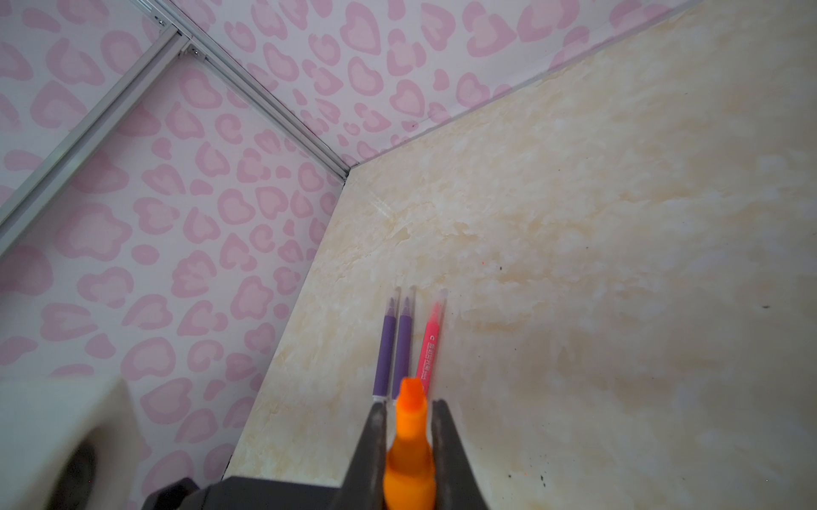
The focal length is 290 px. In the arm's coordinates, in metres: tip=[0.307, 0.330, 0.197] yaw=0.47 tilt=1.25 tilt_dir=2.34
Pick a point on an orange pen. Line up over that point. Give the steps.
Orange pen: pixel (409, 464)
Spot straight below the gripper: (403, 419)
Error right in the picture ~ 0.018 m
Error up in the picture ~ -0.014 m
Picture right, in the arm's axes = (cos(yaw), sin(yaw)) = (cos(0.47), sin(0.47)) = (0.892, 0.453)
Picture up, in the arm's axes = (-sin(yaw), cos(yaw)) = (-0.453, 0.892)
Move = error right * picture right + error up * picture up = 0.018 * (0.892, 0.453) + (-0.014) * (-0.453, 0.892) = (0.022, -0.004) m
New position = tip + move = (0.307, 0.330) + (0.022, -0.004) = (0.329, 0.326) m
Length of the move = sqrt(0.022**2 + (-0.004)**2) = 0.022 m
Lined up to begin with (within 0.02 m)? 0.022 >= 0.02, so no
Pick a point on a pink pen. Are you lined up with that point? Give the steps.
Pink pen: pixel (428, 349)
Spot straight below the gripper: (403, 419)
Error right in the picture ~ -0.111 m, after correcting for the viewing angle (in raw pixels, the point is right of the landing spot)
Error up in the picture ~ 0.101 m
Picture right, in the arm's axes = (cos(yaw), sin(yaw)) = (cos(0.47), sin(0.47)) = (0.892, 0.453)
Picture up, in the arm's axes = (-sin(yaw), cos(yaw)) = (-0.453, 0.892)
Move = error right * picture right + error up * picture up = -0.111 * (0.892, 0.453) + 0.101 * (-0.453, 0.892) = (-0.145, 0.040) m
New position = tip + move = (0.307, 0.330) + (-0.145, 0.040) = (0.162, 0.370) m
Length of the move = sqrt((-0.145)**2 + 0.040**2) = 0.150 m
Lined up (within 0.02 m)? 0.150 >= 0.02, so no
